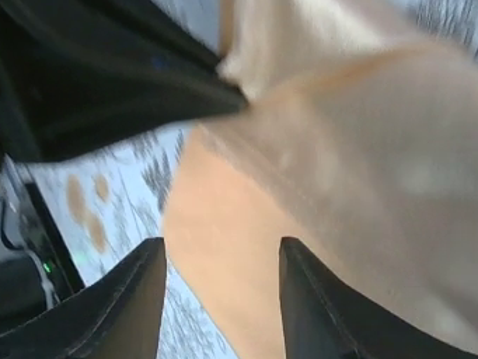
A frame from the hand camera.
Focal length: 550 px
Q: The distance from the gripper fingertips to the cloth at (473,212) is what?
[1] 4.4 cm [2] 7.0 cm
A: 2
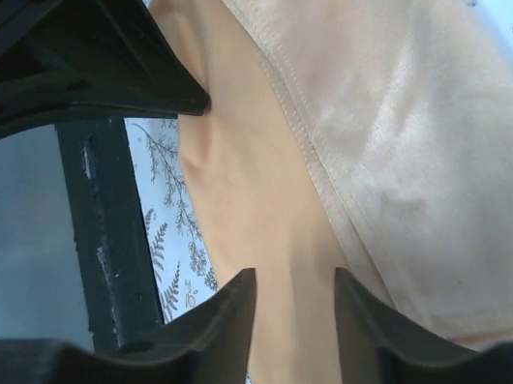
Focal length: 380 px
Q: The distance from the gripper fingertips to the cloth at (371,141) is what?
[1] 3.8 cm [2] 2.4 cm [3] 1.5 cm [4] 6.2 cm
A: 4
